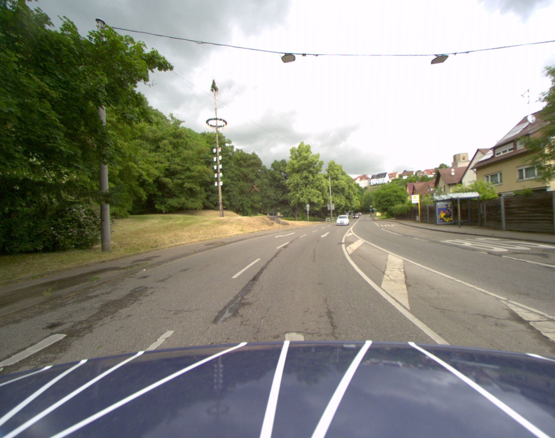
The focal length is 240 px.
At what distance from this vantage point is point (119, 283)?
22.3 feet

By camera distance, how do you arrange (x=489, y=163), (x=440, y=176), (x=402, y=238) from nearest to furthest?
(x=402, y=238)
(x=489, y=163)
(x=440, y=176)

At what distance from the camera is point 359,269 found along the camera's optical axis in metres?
7.33

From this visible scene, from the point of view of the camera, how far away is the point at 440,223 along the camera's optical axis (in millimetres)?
21934

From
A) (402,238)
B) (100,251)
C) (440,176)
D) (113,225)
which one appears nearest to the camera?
(100,251)

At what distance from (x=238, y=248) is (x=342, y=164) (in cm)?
6232

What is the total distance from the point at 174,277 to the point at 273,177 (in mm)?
57750

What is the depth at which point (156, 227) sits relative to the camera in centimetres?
2018

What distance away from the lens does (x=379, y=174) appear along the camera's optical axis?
36324 millimetres

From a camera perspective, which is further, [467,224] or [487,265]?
[467,224]

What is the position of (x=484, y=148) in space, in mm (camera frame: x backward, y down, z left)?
(-37716, -11354, -33393)

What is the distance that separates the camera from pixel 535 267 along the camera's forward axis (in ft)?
22.3

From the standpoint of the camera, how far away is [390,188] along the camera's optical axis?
49025 millimetres

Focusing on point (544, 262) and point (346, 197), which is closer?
point (544, 262)

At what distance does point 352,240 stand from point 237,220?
49.9 ft

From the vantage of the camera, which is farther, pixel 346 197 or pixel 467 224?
pixel 346 197

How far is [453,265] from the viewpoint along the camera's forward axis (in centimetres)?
737

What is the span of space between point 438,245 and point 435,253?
8.79ft

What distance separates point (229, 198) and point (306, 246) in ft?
132

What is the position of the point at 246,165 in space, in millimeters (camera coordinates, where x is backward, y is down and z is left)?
(-60331, -13191, 7441)

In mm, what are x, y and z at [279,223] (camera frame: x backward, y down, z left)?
(-31014, 530, -285)

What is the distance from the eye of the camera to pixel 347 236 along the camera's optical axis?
59.4 ft

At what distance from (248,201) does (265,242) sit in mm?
45481
